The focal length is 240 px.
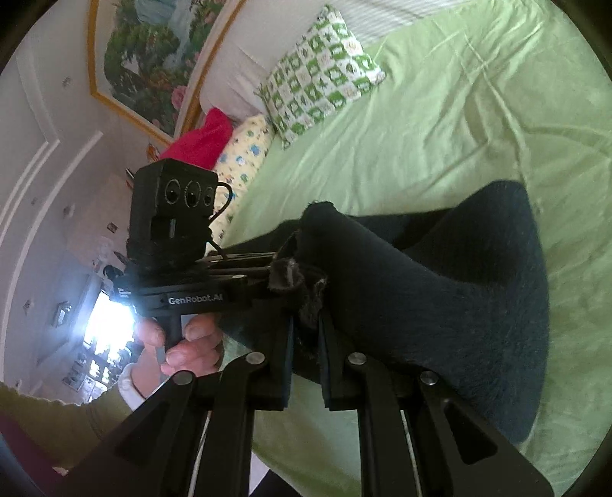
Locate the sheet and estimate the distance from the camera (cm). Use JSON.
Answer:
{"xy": [459, 126], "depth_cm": 17.3}

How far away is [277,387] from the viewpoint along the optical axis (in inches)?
2.71

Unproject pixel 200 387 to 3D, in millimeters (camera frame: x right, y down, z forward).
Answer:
(-35, 46, 64)

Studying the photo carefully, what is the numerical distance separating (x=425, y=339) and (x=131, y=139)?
2.19 m

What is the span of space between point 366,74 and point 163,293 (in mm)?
481

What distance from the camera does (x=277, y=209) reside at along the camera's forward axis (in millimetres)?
411

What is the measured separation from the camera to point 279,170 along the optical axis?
52.3cm

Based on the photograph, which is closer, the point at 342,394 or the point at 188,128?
the point at 342,394

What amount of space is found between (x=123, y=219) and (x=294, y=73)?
2.87 meters

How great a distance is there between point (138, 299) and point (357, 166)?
270mm

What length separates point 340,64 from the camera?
0.35 meters

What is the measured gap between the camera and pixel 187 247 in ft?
0.54

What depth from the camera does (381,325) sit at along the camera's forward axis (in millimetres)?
87

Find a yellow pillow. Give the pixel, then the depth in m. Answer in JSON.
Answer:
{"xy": [244, 152], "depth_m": 0.640}

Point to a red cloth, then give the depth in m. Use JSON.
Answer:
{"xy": [202, 141], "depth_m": 0.621}

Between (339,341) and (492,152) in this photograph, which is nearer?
(339,341)

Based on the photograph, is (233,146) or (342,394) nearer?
(342,394)

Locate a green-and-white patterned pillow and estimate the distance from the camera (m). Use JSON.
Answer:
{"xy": [325, 72], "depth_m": 0.381}

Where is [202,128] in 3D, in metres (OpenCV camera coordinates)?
(-0.339, -0.412, 0.654)

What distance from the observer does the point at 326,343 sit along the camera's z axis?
87 mm

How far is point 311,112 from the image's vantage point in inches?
18.69
